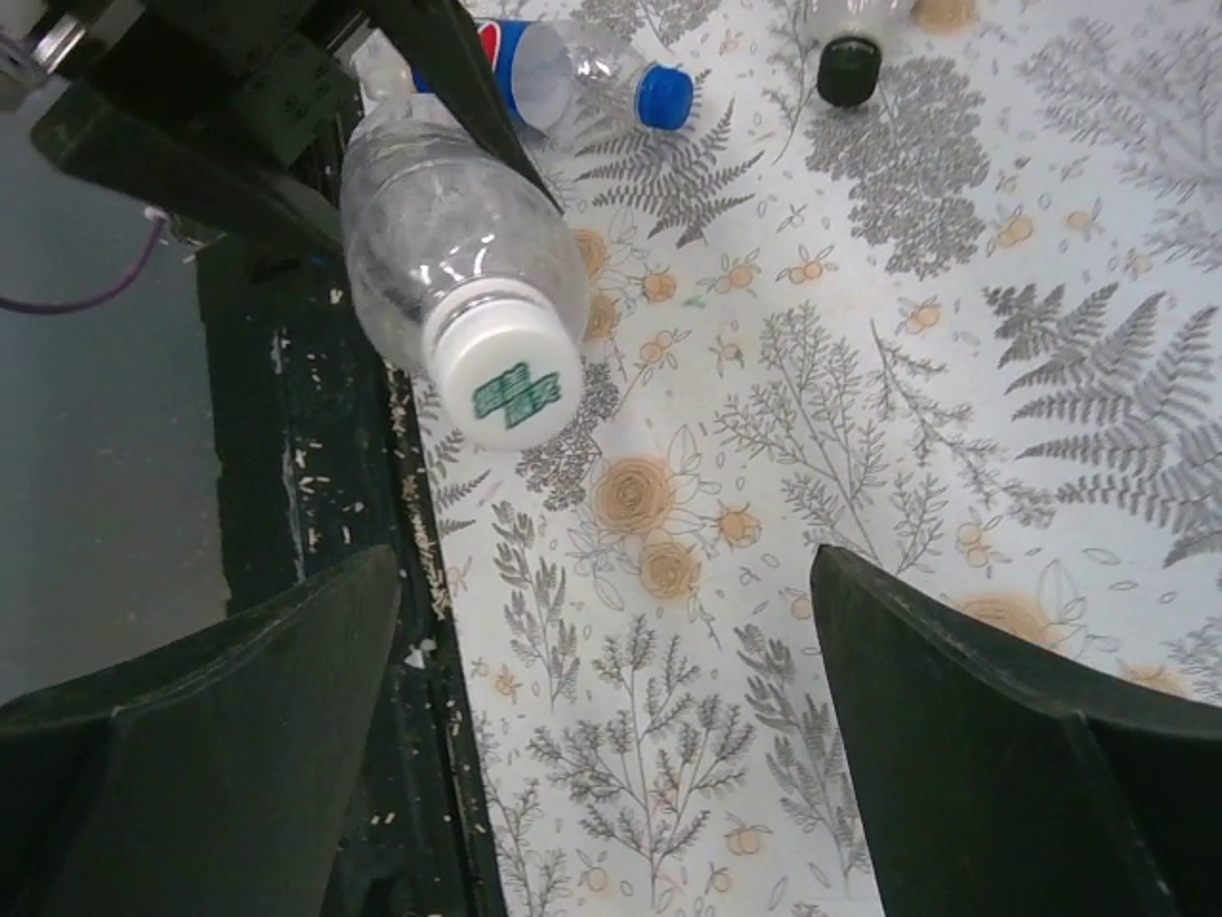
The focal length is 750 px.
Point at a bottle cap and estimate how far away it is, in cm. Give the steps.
Position in the image: (850, 62)
Edges: (818, 71), (879, 71)
Size in the image = 879 - 818 = 61 px
Actual size ≈ 2.9 cm
Distance = focal length · actual size / size in the image = 750 · 2.9 / 61 = 35.7 cm
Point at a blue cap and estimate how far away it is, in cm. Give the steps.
Position in the image: (669, 90)
Edges: (638, 93), (692, 103)
Size in the image = √((692 - 638)² + (103 - 93)²) = 55 px
Actual size ≈ 3.0 cm
Distance = focal length · actual size / size in the image = 750 · 3.0 / 55 = 40.9 cm
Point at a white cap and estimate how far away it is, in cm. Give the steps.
Position in the image: (503, 362)
Edges: (471, 290), (539, 444)
Size in the image = √((539 - 471)² + (444 - 290)²) = 168 px
Actual size ≈ 3.4 cm
Distance = focal length · actual size / size in the image = 750 · 3.4 / 168 = 15.2 cm
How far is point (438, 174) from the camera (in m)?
0.180
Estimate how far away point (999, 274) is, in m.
0.346
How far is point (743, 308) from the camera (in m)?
0.384
